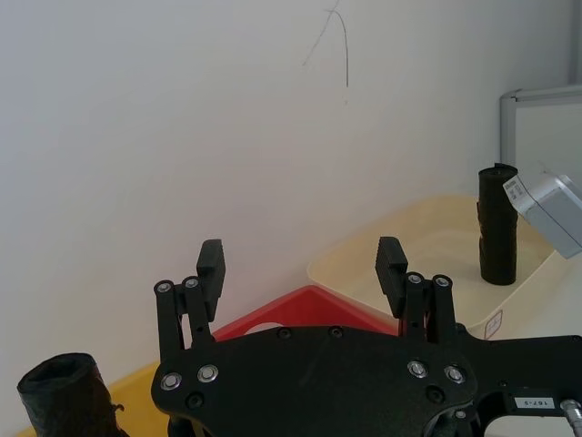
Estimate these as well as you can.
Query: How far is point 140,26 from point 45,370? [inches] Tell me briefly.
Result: distance from point 140,26 to point 45,370 is roughly 11.8 inches
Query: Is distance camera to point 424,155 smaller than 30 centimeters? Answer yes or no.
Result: no
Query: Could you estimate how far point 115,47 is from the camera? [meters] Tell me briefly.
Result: Point 115,47 has a depth from the camera of 0.322 meters.
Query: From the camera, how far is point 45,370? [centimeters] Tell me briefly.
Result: Point 45,370 appears at a camera distance of 25.9 centimeters.
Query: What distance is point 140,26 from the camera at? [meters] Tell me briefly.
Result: Point 140,26 is at a depth of 0.330 meters.
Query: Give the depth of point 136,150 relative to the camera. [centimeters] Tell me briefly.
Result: The range from the camera to point 136,150 is 35.2 centimeters.
